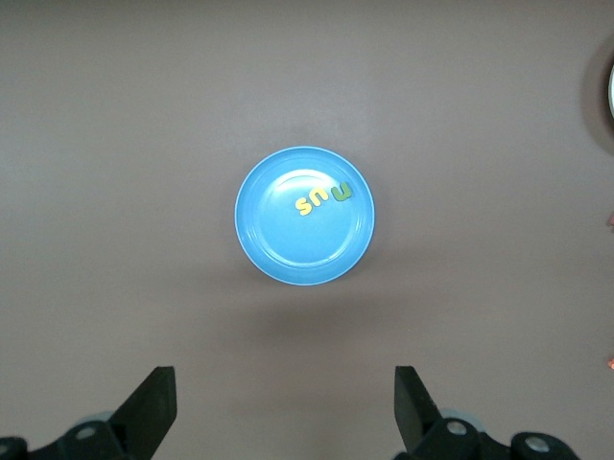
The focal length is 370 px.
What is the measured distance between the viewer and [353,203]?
21.13 inches

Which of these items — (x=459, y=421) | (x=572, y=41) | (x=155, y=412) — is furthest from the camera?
(x=572, y=41)

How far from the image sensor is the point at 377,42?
51.6 cm

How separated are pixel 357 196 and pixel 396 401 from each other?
40.7cm

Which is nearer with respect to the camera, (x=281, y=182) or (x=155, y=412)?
(x=155, y=412)

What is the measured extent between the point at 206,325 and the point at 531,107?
22.65 inches

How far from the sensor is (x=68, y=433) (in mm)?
105

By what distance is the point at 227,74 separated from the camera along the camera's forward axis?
52.2 centimetres

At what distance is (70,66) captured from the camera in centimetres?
52.2

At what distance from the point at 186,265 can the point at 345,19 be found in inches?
16.56

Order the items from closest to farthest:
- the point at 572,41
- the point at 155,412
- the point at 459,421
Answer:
the point at 459,421 < the point at 155,412 < the point at 572,41

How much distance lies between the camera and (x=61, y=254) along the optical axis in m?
0.556

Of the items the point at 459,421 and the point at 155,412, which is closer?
the point at 459,421

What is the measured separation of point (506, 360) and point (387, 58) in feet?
1.605

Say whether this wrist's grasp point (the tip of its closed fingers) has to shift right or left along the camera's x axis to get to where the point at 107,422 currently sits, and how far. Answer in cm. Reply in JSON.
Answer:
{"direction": "left", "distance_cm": 5.1}

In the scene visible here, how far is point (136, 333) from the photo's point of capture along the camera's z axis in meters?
0.572

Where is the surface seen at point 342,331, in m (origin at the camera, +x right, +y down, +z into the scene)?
(0.051, 0.149, 0.570)

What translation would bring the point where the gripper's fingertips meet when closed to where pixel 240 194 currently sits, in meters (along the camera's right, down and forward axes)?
(-0.087, -0.118, 0.356)

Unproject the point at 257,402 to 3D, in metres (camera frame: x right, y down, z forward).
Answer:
(-0.083, 0.266, 0.585)

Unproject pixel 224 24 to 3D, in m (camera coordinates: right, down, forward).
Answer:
(-0.120, -0.293, 0.514)

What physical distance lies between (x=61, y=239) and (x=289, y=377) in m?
0.404

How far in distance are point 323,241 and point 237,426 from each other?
332mm

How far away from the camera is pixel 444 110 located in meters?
0.528

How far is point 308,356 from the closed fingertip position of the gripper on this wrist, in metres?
0.431

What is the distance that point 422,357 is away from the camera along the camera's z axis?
0.575 m

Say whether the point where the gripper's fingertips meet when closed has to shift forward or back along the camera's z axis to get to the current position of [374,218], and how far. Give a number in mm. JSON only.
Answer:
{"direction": "forward", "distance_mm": 359}
